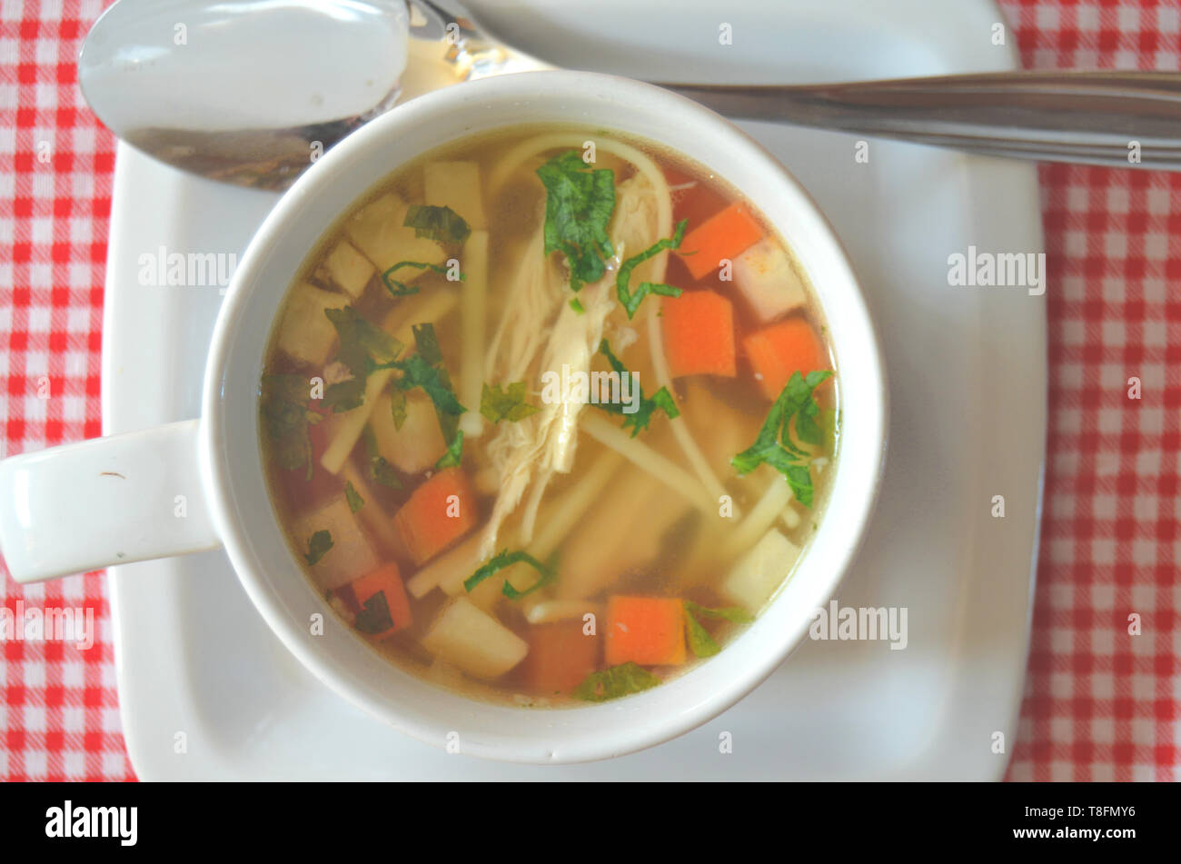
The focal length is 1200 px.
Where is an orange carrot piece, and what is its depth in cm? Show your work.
Position in the image: (437, 513)
Opposite edges: (410, 556), (467, 474)
Size in pixels = √((467 − 410)² + (556 − 474)²) = 100 px
Physical size ≈ 1.6 cm
Distance from the camera = focal length × physical size / size in pixels = 1200 × 1.6 / 100 = 19.2 cm
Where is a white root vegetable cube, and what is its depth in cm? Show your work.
Position in the image: (473, 641)
Opposite edges: (432, 623), (521, 660)
Size in pixels = √((521 − 432)² + (660 − 623)²) = 96 px
Physical size ≈ 1.6 cm
Distance from the camera = focal length × physical size / size in pixels = 1200 × 1.6 / 96 = 20.0 cm
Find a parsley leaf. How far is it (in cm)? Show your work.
Position in the image: (579, 215)
Opposite edges: (570, 150), (587, 281)
Size in pixels = √((587 − 570)² + (281 − 150)²) = 132 px
Physical size ≈ 2.2 cm
Distance from the camera = focal length × physical size / size in pixels = 1200 × 2.2 / 132 = 20.0 cm
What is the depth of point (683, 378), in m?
0.200
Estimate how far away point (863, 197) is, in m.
0.210
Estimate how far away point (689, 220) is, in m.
0.197
